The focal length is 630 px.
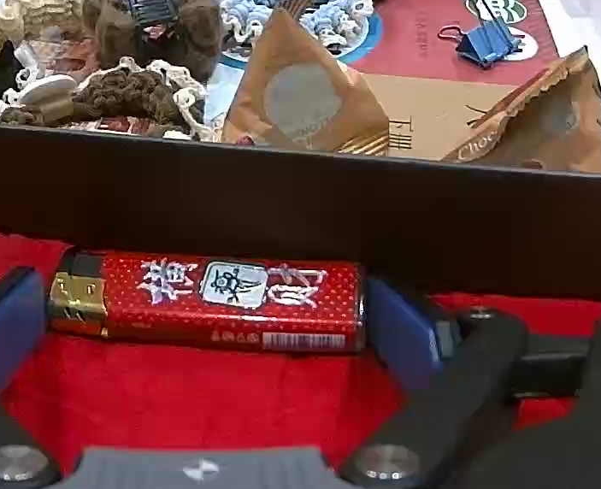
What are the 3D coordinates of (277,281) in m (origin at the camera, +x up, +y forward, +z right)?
(-0.009, 0.157, -0.006)

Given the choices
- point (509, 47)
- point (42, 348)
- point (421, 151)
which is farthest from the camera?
point (509, 47)

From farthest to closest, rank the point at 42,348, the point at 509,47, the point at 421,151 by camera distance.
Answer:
the point at 509,47 → the point at 421,151 → the point at 42,348

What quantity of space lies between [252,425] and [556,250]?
85 millimetres

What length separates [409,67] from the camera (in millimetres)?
243

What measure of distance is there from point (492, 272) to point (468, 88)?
0.317ft

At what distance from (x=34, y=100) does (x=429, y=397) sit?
176 millimetres

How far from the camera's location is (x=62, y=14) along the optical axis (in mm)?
224

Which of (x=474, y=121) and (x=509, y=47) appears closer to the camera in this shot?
(x=474, y=121)

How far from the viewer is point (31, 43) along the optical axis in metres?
0.223

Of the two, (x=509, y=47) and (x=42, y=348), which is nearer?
(x=42, y=348)

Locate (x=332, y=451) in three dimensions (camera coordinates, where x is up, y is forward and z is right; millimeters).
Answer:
(-47, 139, 8)

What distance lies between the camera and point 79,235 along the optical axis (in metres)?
0.176

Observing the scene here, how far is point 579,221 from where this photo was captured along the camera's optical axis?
145 millimetres

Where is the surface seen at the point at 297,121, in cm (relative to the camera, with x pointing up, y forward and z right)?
(3.4, 17.5, -0.1)

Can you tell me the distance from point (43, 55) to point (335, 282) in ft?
0.498

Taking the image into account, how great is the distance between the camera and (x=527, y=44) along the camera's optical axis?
0.254 meters

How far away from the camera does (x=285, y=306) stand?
6.05 inches

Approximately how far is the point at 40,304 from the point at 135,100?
0.104 m

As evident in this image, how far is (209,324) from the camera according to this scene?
152 millimetres

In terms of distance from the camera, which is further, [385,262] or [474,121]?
[474,121]

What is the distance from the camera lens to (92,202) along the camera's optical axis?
164mm

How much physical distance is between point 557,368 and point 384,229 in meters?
0.071
